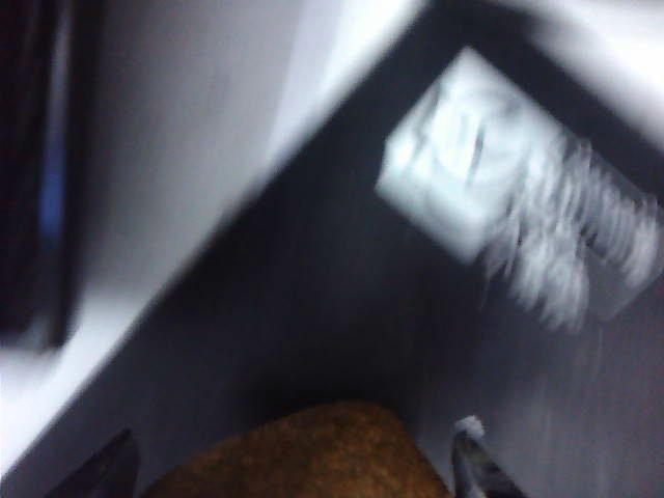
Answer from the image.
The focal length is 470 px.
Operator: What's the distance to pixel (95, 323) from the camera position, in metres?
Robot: 0.128 metres.
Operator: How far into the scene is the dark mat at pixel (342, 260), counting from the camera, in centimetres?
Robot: 13.0 centimetres.
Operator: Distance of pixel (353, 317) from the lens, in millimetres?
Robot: 132 millimetres.
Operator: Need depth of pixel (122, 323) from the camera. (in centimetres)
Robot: 12.9 centimetres.
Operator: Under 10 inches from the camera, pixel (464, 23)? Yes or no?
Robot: Yes.
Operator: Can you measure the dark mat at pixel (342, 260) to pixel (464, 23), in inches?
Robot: 2.8 inches.
